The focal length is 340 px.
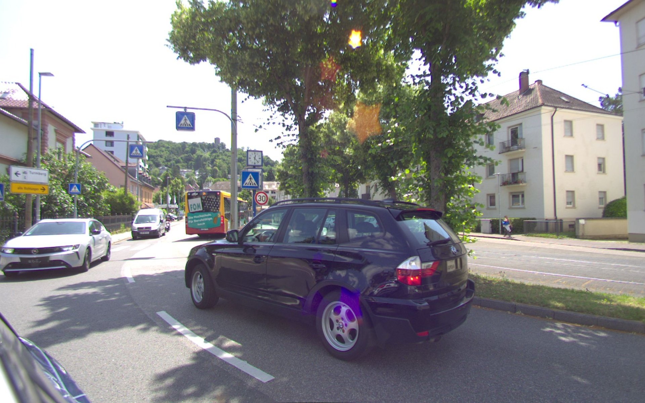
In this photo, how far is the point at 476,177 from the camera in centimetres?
807

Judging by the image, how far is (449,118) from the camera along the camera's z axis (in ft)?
24.1

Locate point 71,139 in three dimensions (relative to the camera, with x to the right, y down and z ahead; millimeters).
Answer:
(-20494, -4896, 27890)

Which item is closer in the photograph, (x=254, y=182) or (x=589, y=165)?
(x=254, y=182)

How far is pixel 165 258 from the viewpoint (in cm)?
1218

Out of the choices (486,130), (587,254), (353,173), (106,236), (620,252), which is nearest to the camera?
(486,130)

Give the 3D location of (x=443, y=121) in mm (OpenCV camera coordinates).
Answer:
(2690, -1630, 7144)

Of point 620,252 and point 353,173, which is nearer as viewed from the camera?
point 620,252

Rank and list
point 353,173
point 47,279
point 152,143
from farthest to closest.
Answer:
point 353,173 > point 152,143 > point 47,279

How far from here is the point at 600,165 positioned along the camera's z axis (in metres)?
29.7

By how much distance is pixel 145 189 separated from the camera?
6738 cm

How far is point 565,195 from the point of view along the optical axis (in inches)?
1090

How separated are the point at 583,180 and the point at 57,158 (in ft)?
140

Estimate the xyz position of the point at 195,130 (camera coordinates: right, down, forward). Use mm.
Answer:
(-5611, -3124, 15359)

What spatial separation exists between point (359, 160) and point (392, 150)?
3141 millimetres

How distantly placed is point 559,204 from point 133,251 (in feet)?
101

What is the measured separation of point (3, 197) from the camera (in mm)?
15041

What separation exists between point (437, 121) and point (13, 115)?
2804 cm

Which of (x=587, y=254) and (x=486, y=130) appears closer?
(x=486, y=130)

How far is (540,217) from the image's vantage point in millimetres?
27293

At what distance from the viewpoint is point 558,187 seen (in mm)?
27516

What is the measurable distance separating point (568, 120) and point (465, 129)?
28.2m

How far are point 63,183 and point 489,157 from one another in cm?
2483
